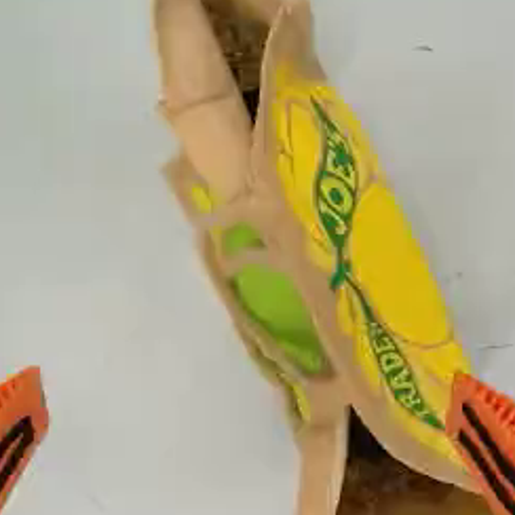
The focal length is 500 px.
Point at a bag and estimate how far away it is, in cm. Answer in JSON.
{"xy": [317, 266], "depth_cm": 35.7}
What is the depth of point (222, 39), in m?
0.359
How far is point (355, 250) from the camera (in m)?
0.429
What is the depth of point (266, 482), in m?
0.676
